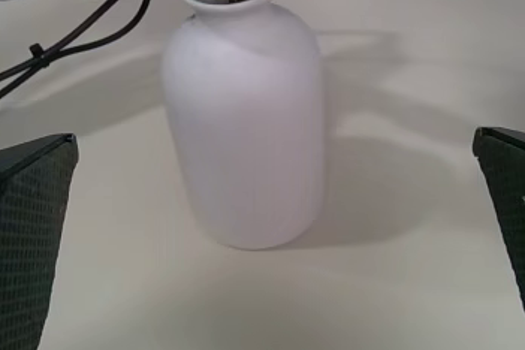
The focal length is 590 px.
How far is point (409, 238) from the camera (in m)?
0.311
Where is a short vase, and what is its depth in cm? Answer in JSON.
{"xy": [244, 130], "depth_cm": 26.6}
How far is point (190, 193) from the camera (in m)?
0.312
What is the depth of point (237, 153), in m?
0.275
